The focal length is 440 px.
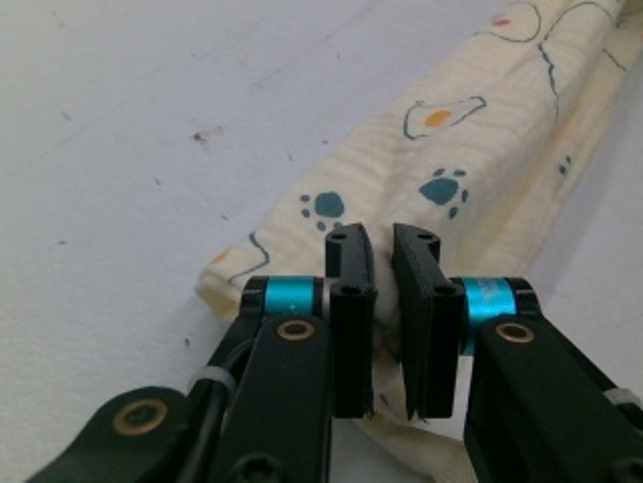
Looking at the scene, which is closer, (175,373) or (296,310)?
(296,310)

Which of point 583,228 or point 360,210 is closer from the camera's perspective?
point 360,210

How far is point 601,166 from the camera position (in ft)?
0.609

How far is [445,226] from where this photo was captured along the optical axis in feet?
0.396

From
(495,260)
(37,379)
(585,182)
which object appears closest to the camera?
(37,379)

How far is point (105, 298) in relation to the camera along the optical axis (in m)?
0.140

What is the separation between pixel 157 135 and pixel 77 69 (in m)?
0.062

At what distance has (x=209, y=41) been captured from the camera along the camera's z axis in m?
0.222

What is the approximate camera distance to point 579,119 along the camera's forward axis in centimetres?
19.0

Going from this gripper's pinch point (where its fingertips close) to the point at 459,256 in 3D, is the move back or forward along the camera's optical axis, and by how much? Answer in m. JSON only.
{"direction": "forward", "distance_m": 0.025}

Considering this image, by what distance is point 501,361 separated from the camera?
0.062 metres

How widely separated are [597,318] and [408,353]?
0.097 metres

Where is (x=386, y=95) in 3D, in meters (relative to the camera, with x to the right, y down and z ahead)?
(0.031, -0.069, 0.204)

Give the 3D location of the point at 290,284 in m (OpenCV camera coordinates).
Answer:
(-0.006, 0.008, 0.085)

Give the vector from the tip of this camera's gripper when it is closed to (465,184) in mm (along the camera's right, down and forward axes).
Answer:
(28, -24, 12)

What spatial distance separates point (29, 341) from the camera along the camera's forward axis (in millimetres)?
132

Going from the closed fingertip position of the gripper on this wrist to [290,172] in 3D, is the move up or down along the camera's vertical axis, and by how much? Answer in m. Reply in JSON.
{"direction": "up", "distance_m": 0.035}

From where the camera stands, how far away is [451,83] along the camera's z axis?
18.6 centimetres

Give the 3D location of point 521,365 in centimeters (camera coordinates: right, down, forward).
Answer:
(2.8, 1.8, 6.1)

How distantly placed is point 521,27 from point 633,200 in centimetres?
9.7

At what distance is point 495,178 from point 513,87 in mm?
60

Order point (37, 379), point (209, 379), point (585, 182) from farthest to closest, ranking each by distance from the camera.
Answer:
point (585, 182)
point (37, 379)
point (209, 379)

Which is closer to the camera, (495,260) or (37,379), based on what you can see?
(37,379)

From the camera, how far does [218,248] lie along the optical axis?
0.501ft

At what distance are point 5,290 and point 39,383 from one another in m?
0.035

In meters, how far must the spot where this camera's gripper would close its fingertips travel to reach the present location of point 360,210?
0.034

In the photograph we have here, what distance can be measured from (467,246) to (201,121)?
0.399ft
